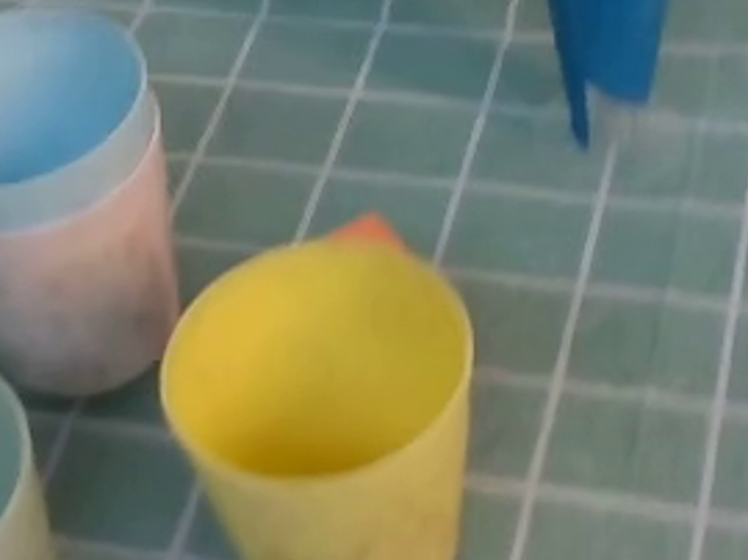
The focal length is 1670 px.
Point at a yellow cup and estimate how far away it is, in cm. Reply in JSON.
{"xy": [322, 439], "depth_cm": 48.9}
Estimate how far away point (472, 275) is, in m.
0.56
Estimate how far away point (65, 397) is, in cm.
54.1
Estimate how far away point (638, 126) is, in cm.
60.0
